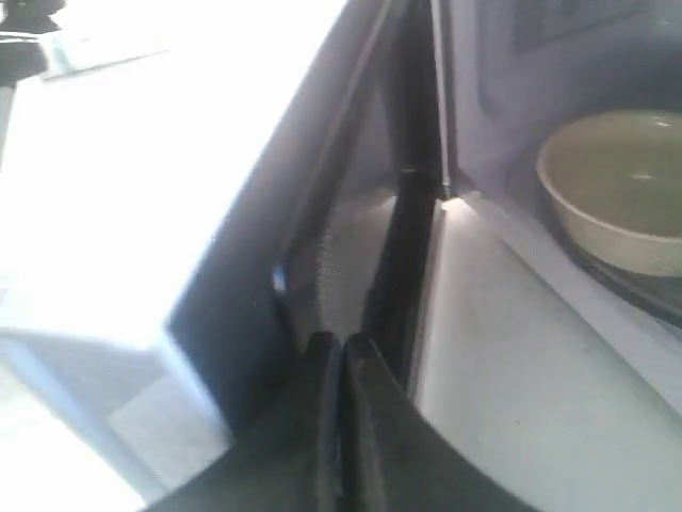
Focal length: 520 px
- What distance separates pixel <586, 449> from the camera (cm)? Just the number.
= 29.6
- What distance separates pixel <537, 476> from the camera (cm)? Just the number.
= 29.0
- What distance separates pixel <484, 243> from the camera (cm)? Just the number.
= 43.2
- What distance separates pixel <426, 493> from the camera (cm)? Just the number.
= 6.2
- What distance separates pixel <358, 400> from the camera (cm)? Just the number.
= 8.8
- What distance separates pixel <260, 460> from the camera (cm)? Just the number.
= 6.9
